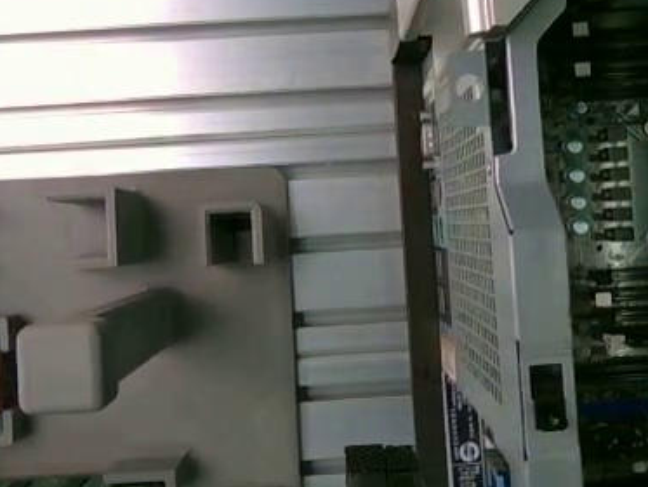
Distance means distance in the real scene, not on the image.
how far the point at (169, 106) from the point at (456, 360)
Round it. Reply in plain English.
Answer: That's roughly 20 cm.
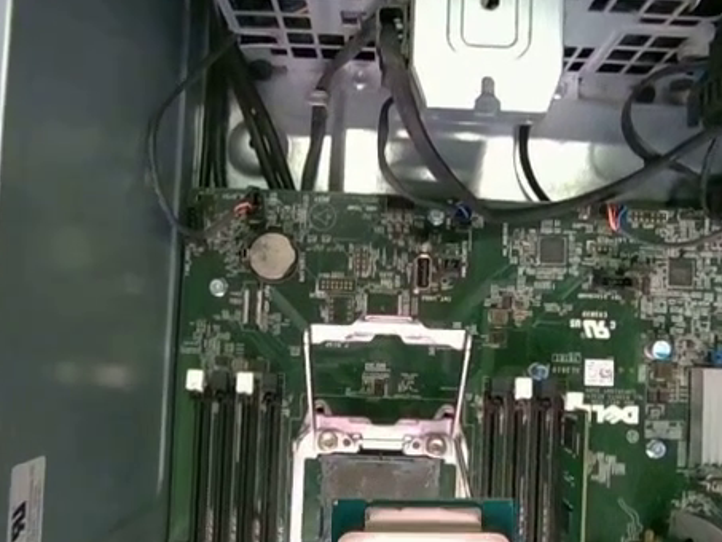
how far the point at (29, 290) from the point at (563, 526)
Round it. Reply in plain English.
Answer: That's roughly 23 cm.
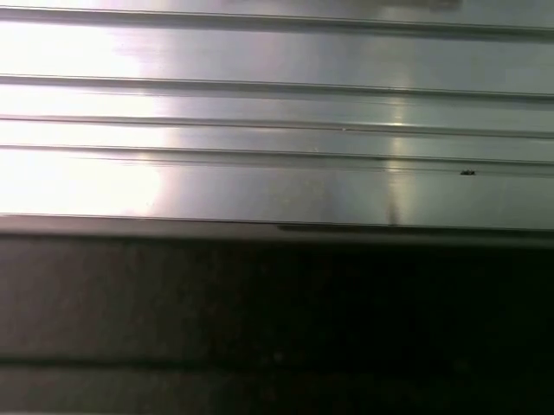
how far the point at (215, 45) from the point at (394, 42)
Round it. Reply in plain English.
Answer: That's roughly 10 cm.
